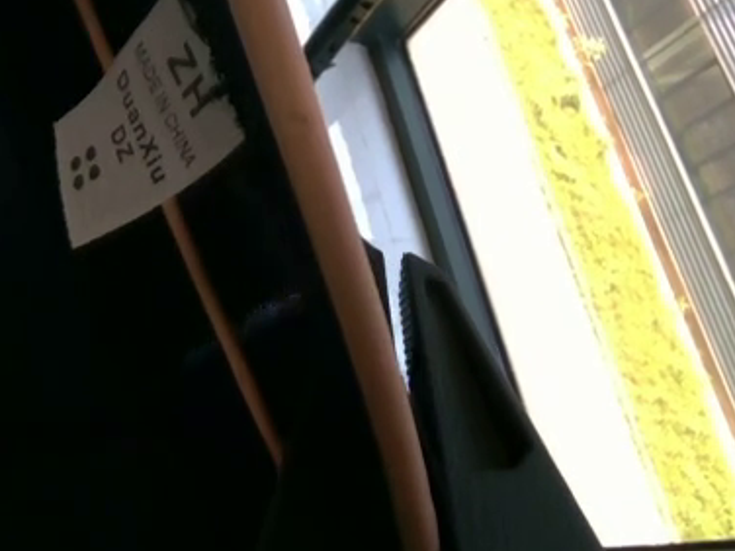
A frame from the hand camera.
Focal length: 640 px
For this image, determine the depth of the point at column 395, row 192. 1.187 m
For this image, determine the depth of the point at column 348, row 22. 1.156 m
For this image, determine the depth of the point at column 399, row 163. 1.210 m
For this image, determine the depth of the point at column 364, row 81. 1.251 m
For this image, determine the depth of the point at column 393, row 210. 1.189 m
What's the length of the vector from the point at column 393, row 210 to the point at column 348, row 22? 0.352 m
